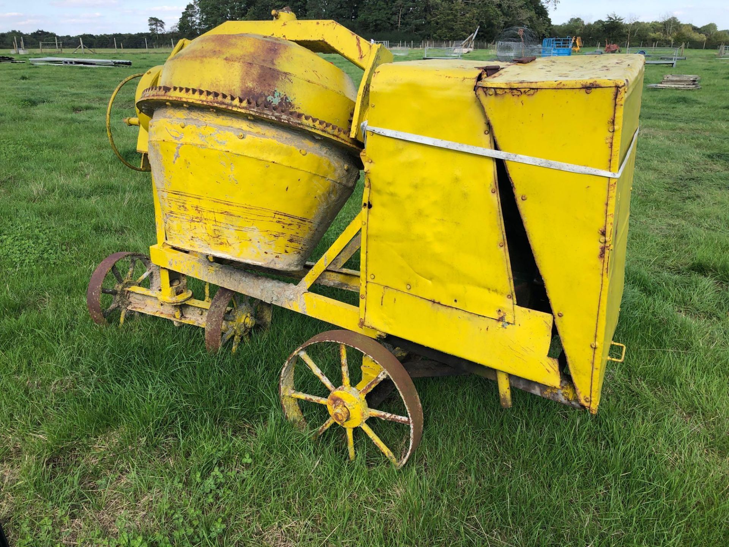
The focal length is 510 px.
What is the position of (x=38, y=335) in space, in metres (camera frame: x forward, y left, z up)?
(3.24, 2.07, -0.39)

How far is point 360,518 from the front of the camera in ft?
6.98

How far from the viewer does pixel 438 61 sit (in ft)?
7.30

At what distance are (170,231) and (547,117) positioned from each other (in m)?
1.98

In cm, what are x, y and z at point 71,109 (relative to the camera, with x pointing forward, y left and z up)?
(1129, 649, 362)

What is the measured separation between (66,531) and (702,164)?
9.53m

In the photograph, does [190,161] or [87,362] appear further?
[87,362]

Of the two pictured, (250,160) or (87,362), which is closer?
(250,160)

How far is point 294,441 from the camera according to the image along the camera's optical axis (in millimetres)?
2463

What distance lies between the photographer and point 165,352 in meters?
3.07

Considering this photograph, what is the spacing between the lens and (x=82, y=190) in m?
5.86

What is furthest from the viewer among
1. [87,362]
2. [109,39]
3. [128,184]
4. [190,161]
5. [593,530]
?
[109,39]

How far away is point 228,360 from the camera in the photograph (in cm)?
301

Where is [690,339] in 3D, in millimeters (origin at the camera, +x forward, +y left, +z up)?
(3348, -2138, -430)

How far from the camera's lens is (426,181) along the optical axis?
6.52ft

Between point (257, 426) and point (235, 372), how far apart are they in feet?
1.46

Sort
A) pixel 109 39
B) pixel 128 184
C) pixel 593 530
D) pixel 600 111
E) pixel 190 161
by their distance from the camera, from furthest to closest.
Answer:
pixel 109 39 > pixel 128 184 > pixel 190 161 > pixel 593 530 > pixel 600 111

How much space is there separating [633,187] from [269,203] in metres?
6.36

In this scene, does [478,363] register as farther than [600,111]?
Yes

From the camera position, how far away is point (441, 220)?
78.9 inches

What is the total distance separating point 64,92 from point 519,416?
50.7ft

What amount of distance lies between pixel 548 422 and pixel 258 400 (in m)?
1.52

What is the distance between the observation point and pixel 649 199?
6500 mm
